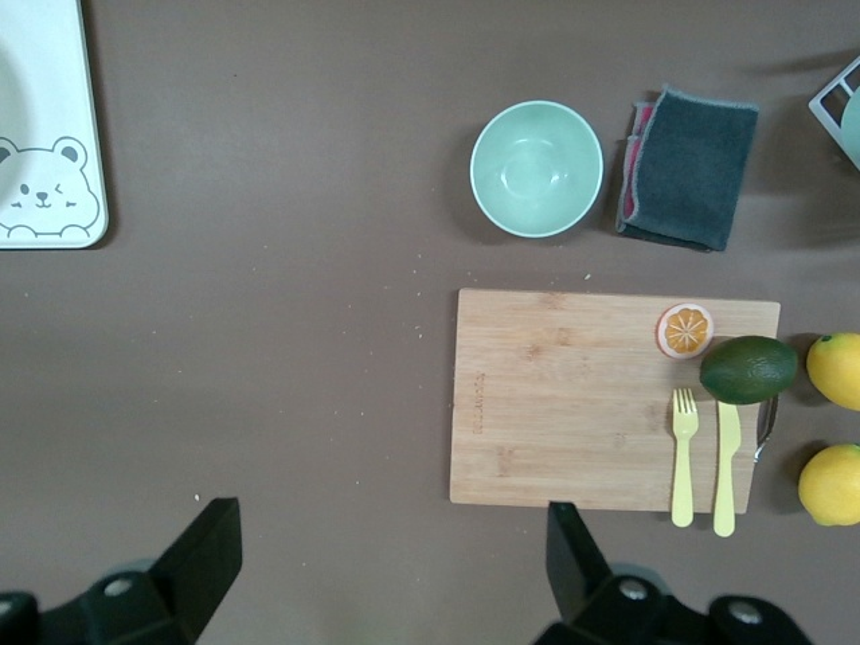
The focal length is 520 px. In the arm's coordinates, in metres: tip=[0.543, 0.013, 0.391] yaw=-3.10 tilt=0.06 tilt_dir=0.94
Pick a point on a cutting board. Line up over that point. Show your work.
Cutting board: pixel (566, 379)
Going straight down, the gripper lands at: (432, 321)
Error right in the image ≈ 0.139 m
Error up in the image ≈ -0.061 m
Image right, in the arm's axes = (cos(yaw), sin(yaw)) = (cos(-3.10), sin(-3.10)) = (-0.999, -0.042)
Image up, in the arm's axes = (-sin(yaw), cos(yaw)) = (0.042, -0.999)
Move = error right × image right + error up × image up = 0.139 × (-0.999, -0.042) + (-0.061) × (0.042, -0.999) = (-0.141, 0.055) m
Goal = tip + move = (0.543, 0.013) + (-0.141, 0.055) = (0.402, 0.068) m
Length of the move = √((-0.141)² + 0.055²) = 0.151 m
Lined up before the move (within 0.02 m)? 0.151 ≥ 0.02, so no
